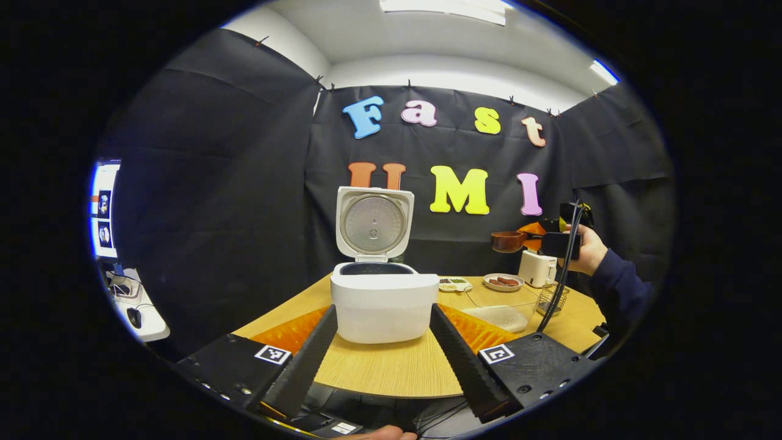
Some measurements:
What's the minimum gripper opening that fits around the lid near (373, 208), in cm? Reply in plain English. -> In reality, the lid near (373, 208) is 22.1 cm wide.
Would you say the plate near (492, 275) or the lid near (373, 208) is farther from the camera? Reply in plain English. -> Of the plate near (492, 275) and the lid near (373, 208), the one sitting further away is the plate.
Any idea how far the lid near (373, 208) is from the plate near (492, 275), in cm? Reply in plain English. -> The segment joining the lid near (373, 208) and the plate near (492, 275) has a length of 66.6 cm.
